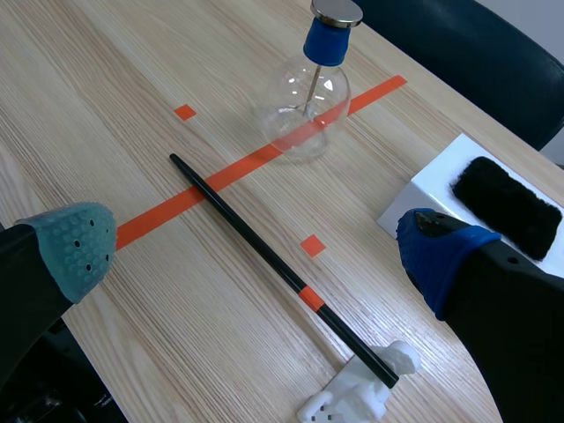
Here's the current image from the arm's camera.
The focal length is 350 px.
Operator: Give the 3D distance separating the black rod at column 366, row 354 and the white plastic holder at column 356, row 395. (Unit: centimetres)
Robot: approximately 3.8 cm
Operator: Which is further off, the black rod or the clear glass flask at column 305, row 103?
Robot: the clear glass flask
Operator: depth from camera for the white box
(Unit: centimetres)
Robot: approximately 31.3 cm
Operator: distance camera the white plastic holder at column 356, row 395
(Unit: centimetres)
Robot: approximately 23.3 cm
